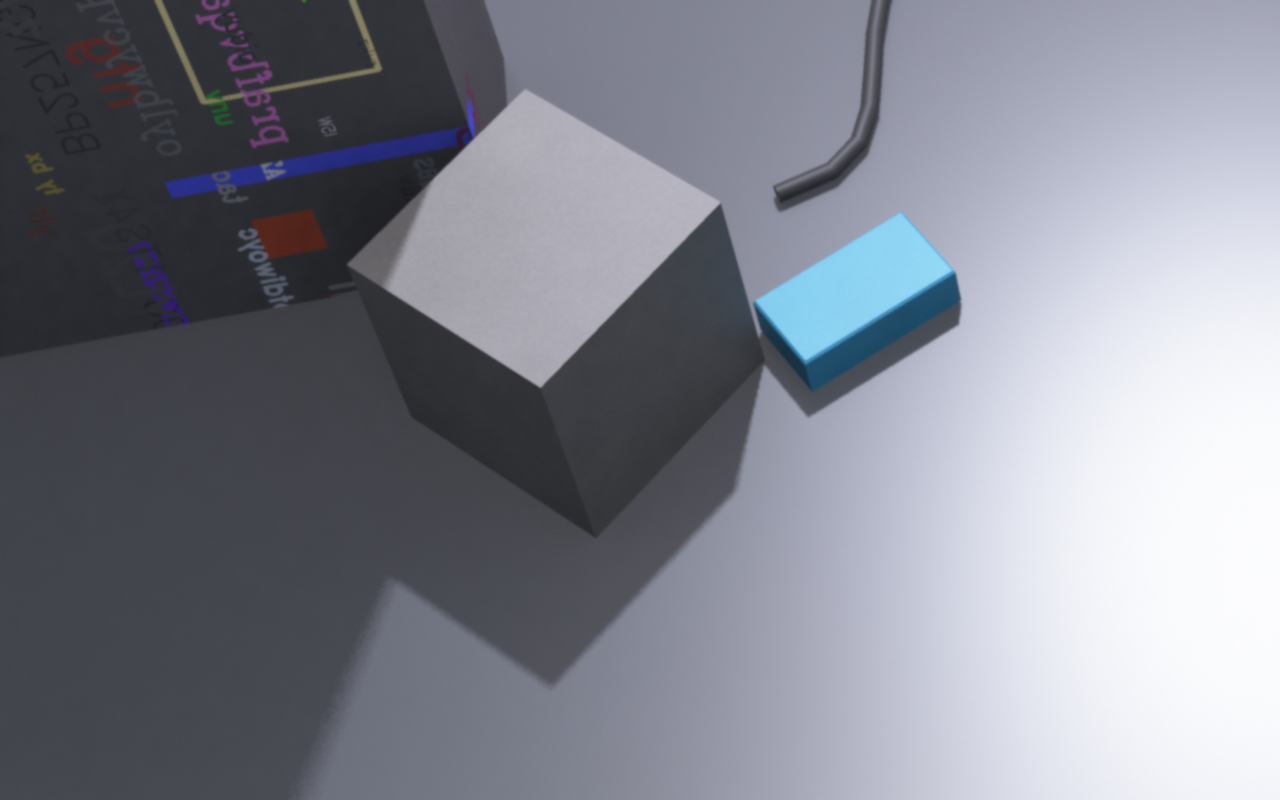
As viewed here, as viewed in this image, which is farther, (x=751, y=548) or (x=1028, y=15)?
(x=1028, y=15)

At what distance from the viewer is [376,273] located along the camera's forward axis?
2.246 ft

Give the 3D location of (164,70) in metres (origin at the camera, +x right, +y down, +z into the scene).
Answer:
(-0.089, -0.062, 0.689)

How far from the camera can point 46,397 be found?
2.454 ft

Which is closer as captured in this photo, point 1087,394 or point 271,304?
point 1087,394

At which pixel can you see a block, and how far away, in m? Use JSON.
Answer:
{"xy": [857, 301], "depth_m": 0.710}

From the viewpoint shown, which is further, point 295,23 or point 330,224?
point 330,224

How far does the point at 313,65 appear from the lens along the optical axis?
0.691 m

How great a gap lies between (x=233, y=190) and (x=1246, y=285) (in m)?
0.197

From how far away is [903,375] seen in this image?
0.710 meters

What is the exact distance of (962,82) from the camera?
2.459ft

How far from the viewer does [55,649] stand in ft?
2.334

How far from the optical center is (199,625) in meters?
0.708

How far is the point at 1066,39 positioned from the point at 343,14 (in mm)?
158

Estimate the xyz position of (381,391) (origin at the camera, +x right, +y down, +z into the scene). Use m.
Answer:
(-0.051, -0.002, 0.732)

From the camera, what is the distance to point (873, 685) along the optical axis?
0.672 metres

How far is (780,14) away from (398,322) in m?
0.127
